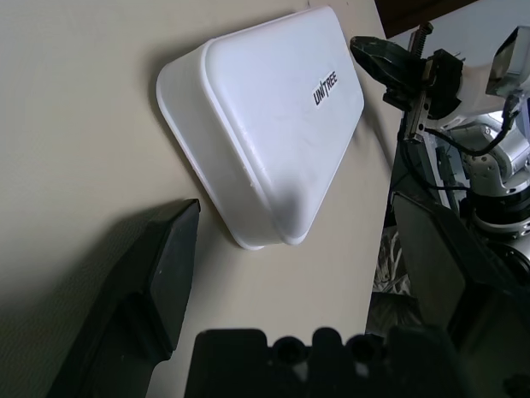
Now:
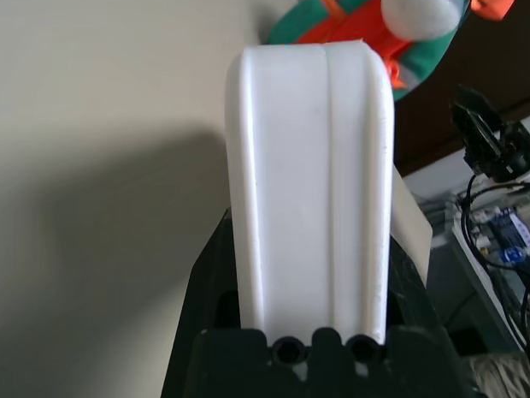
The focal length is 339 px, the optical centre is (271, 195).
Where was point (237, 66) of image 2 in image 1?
moved
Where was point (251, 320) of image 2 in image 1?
moved
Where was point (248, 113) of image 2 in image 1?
moved
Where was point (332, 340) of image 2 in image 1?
on the gripper
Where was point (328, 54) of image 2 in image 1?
moved
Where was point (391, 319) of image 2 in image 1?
on the gripper
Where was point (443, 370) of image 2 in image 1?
on the gripper
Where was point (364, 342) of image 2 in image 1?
on the gripper
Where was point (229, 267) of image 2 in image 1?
on the gripper
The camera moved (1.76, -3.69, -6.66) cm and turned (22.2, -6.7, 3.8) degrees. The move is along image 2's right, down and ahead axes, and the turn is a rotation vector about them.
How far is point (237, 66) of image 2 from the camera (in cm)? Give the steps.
Match in image 1: it moved, so can't triangulate
Estimated depth ≈ 6.1 cm
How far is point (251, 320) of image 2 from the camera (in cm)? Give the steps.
Match in image 1: it moved, so can't triangulate
Estimated depth ≈ 6.6 cm
